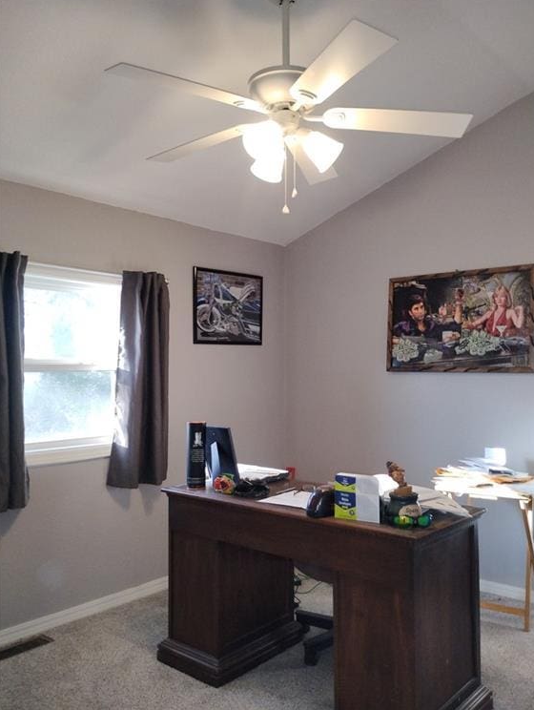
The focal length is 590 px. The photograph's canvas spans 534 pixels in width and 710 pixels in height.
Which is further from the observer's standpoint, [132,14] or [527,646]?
[527,646]

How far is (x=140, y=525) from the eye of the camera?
3.62m

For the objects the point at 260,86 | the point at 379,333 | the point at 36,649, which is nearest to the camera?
the point at 260,86

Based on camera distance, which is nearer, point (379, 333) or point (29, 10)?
point (29, 10)

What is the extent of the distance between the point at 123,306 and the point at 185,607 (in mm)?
1683

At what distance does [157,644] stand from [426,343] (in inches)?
93.5

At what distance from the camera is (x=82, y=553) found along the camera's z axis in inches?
131

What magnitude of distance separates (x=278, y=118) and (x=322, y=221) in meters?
2.38

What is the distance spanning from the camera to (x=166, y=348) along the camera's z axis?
3.63 metres

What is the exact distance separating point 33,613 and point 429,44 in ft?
11.3

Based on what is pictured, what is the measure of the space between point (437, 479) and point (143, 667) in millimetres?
1788

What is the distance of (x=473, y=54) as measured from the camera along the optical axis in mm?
2956

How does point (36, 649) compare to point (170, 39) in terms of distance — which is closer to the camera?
point (170, 39)

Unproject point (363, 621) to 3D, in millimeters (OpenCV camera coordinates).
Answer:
(351, 968, 2143)

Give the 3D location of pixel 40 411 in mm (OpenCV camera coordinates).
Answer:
(-1247, 313, 3269)

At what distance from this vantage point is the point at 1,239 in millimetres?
2994

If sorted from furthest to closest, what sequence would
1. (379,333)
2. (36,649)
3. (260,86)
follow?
(379,333)
(36,649)
(260,86)

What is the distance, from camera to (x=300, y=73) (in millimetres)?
1986

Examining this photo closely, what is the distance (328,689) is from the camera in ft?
8.30

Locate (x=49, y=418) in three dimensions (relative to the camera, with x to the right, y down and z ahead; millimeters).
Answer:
(-1214, 354, 3308)

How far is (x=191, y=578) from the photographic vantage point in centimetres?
269

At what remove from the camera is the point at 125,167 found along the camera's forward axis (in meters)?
3.22

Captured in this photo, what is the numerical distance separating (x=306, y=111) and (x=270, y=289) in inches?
99.0
